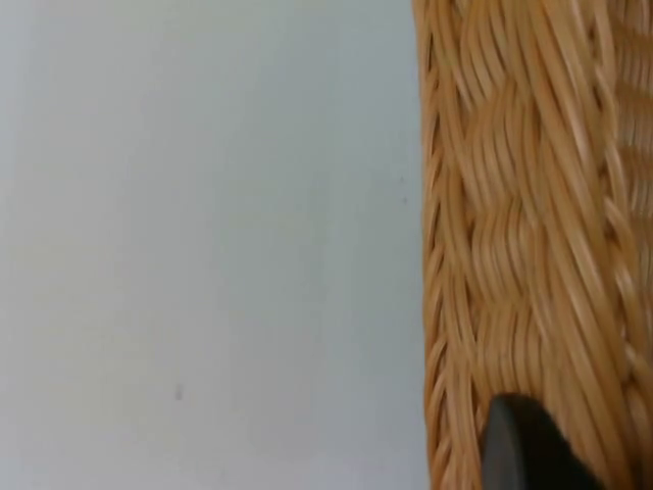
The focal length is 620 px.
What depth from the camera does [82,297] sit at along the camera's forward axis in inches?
9.28

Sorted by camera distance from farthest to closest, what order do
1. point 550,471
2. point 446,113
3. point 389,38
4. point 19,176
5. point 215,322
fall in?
1. point 389,38
2. point 215,322
3. point 19,176
4. point 446,113
5. point 550,471

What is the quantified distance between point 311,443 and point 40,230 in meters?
0.143

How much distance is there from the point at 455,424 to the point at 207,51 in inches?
8.32

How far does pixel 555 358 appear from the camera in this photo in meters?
0.102

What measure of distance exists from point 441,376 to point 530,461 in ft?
0.138

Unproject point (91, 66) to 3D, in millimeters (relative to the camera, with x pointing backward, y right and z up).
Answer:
(-249, -94, 75)

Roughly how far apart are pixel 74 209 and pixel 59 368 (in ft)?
0.193

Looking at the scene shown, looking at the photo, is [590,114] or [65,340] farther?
[65,340]

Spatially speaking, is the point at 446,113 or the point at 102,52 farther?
the point at 102,52

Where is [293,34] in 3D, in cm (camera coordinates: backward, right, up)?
(-30.4, -1.8, 10.7)

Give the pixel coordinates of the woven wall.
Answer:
[531, 235]

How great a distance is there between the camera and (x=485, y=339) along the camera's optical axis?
0.391ft

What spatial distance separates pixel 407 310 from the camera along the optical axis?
0.318 metres

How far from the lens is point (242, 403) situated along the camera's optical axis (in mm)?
264

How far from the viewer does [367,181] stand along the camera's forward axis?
0.316m

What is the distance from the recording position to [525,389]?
0.108m

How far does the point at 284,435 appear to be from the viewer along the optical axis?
0.892ft
